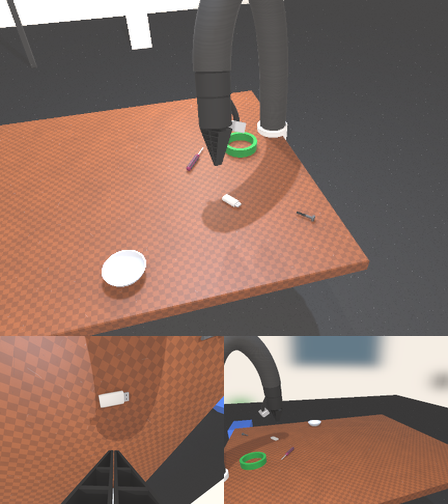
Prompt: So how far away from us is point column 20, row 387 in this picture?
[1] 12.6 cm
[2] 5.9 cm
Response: 1

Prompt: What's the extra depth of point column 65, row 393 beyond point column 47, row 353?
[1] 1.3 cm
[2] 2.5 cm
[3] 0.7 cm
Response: 2

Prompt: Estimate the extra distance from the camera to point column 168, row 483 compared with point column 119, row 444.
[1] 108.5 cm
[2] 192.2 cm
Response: 2

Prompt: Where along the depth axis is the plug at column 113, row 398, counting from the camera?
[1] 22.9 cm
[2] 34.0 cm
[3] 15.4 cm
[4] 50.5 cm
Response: 3

